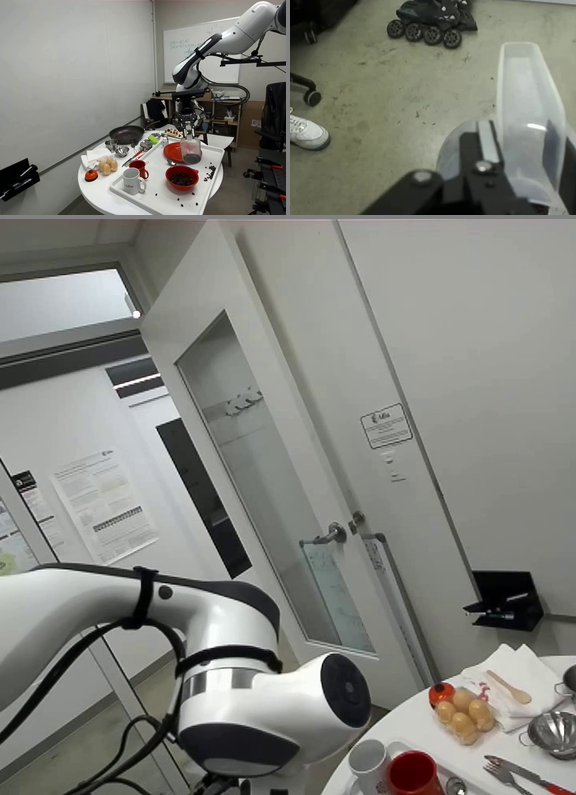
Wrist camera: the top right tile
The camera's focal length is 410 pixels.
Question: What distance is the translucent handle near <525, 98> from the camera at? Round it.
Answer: Close to 17 centimetres.

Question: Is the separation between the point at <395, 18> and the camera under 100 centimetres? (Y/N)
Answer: N

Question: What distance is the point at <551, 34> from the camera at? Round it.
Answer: The depth is 187 centimetres.

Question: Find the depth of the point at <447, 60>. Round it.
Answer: The point at <447, 60> sits about 182 centimetres away.

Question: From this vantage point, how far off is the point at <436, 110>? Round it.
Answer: It's 163 centimetres away.

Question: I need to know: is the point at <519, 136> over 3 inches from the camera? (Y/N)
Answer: Y

